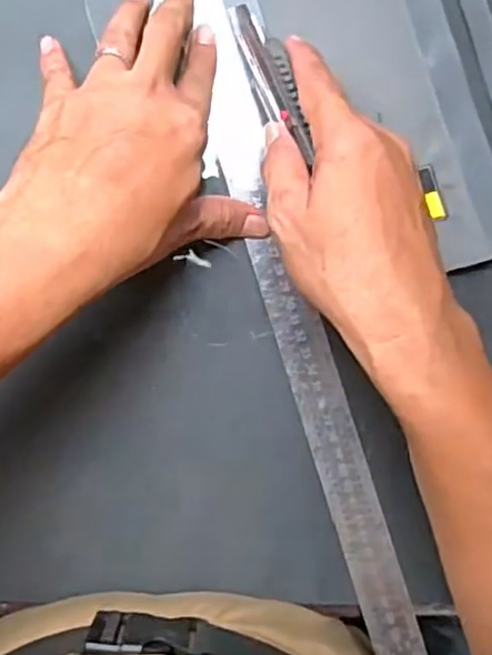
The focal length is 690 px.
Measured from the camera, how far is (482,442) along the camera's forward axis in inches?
11.64

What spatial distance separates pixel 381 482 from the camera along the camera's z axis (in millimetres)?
401

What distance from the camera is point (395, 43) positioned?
0.388 meters

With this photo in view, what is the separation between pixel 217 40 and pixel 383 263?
173 mm

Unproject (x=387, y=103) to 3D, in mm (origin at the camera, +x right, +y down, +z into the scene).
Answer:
(81, -130, 389)

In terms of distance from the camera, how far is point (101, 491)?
40.1 centimetres

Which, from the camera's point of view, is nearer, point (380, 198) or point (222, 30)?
point (380, 198)

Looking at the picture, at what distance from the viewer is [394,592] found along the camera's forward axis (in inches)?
15.94

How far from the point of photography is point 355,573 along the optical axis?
404mm

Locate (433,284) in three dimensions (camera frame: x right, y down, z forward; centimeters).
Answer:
(8.3, -2.0, 30.5)

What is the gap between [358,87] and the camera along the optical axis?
38.8cm

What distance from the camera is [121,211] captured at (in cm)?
28.8

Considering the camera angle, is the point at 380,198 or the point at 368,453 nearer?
the point at 380,198

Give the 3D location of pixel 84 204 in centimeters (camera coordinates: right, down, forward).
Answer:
(-6.6, -5.1, 28.2)

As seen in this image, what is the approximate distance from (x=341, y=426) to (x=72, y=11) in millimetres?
278

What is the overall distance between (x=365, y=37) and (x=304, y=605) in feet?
1.073

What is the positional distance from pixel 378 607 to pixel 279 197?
0.243 meters

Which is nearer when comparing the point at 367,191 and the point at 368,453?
the point at 367,191

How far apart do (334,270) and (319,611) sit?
215 millimetres

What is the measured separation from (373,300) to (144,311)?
147 millimetres

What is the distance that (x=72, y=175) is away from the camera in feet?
0.938
